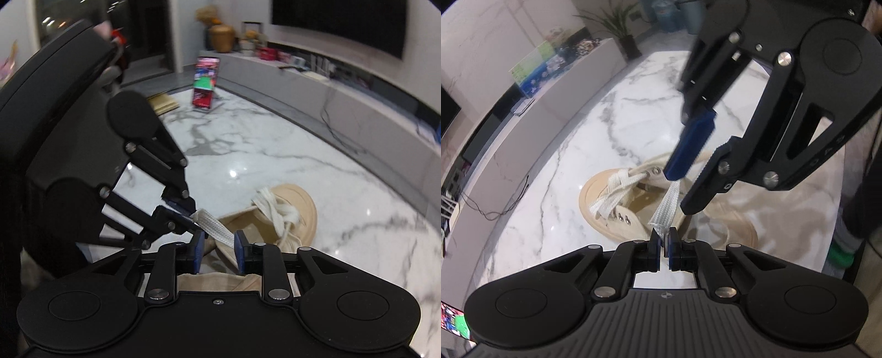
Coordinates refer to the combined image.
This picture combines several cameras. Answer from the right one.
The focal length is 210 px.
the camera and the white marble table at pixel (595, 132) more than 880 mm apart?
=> no
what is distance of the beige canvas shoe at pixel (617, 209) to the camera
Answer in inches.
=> 8 in
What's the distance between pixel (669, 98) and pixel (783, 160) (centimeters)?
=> 39 cm
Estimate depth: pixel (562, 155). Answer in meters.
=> 0.45 m
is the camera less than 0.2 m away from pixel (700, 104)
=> yes
